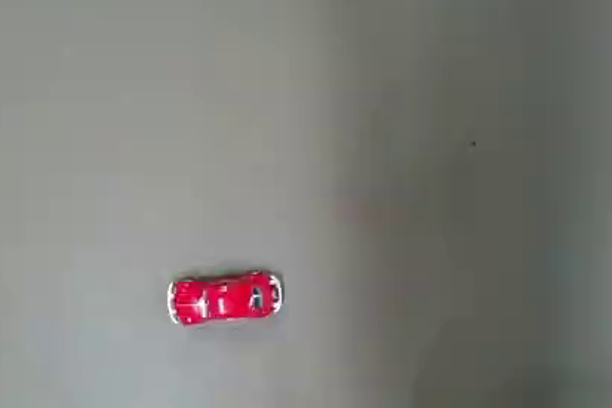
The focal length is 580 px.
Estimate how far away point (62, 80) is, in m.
0.59
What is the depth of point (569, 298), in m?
0.61
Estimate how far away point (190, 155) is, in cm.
59.4
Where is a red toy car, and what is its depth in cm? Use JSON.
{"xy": [251, 295], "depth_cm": 57.9}
